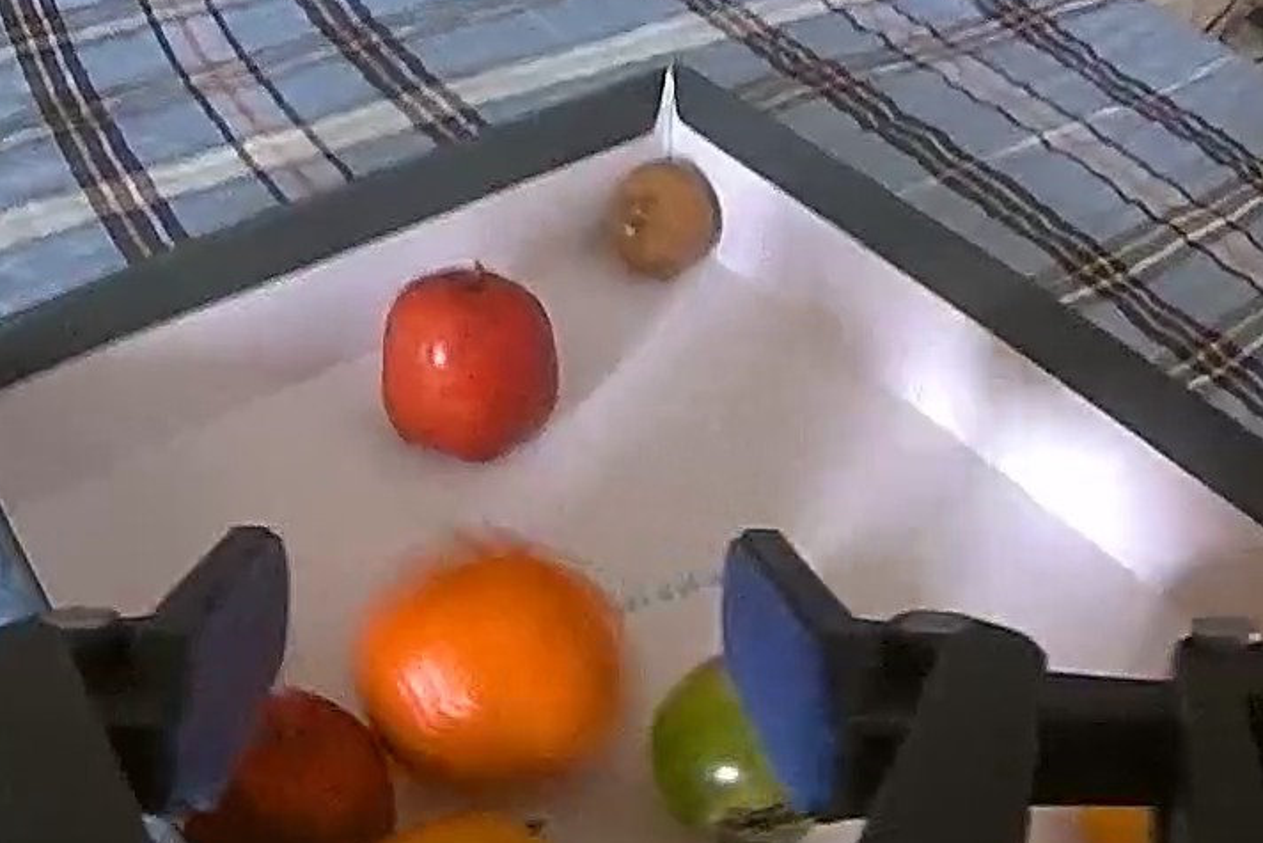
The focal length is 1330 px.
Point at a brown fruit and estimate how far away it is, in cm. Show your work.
Pixel: (664, 213)
Endpoints: (622, 260), (704, 177)
Size in pixels = sqrt((704 - 622)^2 + (260 - 177)^2) = 117 px
Real size: about 2.6 cm
Distance from the camera = focal length * real size / size in pixels = 1330 * 2.6 / 117 = 29.6 cm
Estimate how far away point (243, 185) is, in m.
0.325
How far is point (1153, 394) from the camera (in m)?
0.214
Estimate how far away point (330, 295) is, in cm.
26.1
